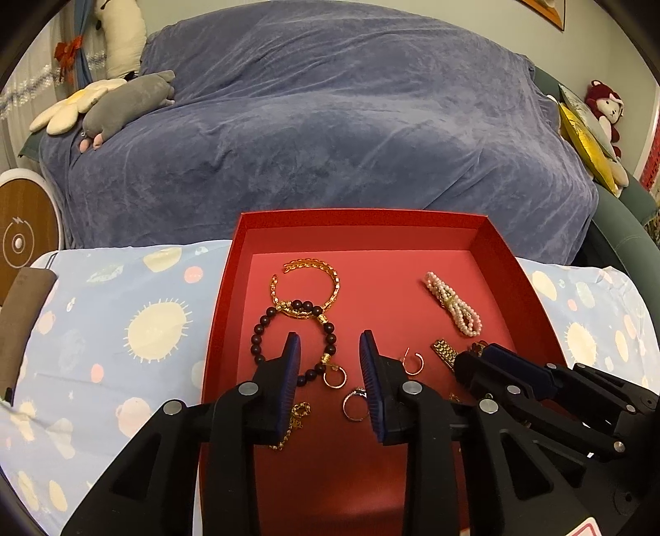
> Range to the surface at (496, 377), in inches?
3.9 inches
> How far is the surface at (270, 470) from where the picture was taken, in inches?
4.9 inches
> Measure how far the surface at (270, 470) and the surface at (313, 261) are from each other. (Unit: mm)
171 millimeters
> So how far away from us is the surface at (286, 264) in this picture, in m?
0.221 meters
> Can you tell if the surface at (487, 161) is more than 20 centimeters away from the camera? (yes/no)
yes
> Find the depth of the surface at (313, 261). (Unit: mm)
226 millimeters
